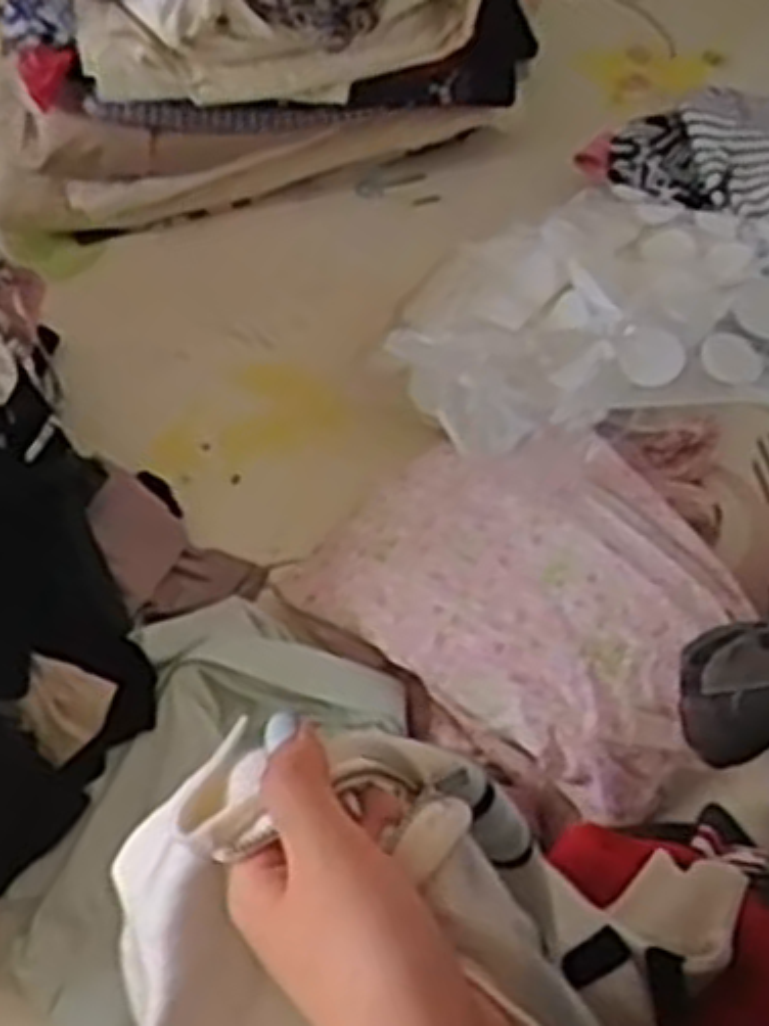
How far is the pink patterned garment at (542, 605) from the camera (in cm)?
91.8
